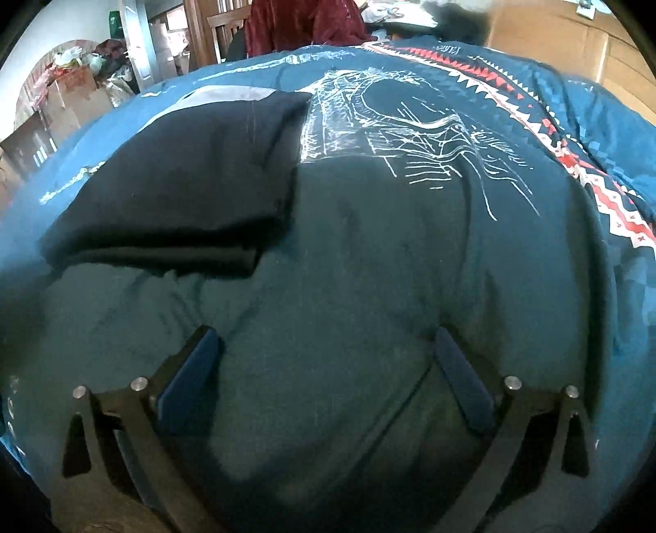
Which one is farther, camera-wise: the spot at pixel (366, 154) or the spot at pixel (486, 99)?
the spot at pixel (486, 99)

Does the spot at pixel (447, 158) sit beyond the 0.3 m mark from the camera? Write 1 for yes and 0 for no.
0

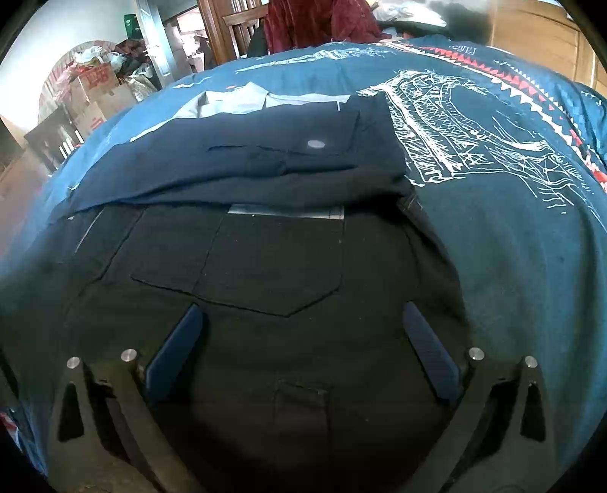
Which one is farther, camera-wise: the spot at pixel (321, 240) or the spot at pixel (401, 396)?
the spot at pixel (321, 240)

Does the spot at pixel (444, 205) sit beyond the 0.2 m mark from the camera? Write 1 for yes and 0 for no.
0

